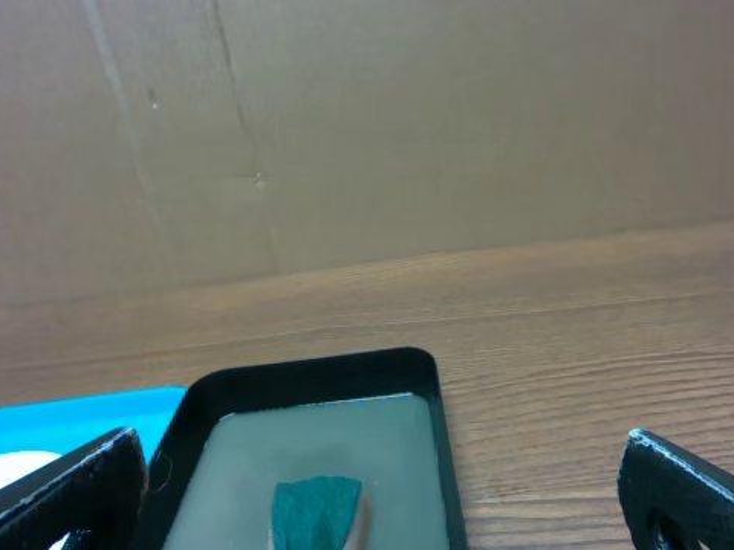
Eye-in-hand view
Distance from the fingertips to the black tray at (392, 372): 28.7 centimeters.
